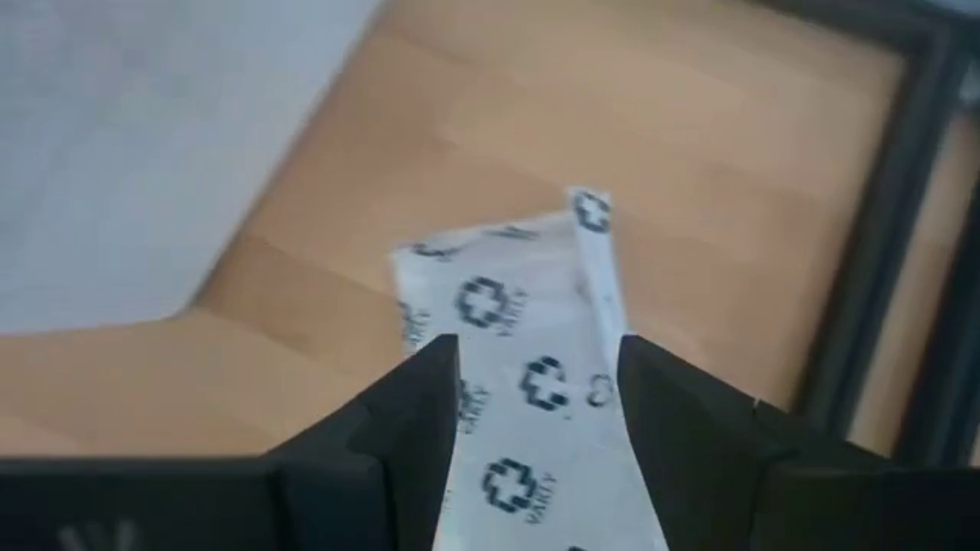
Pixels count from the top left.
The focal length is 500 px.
the white printed packet near (512,283) depth along approach from the fingertips: 4.9 inches.
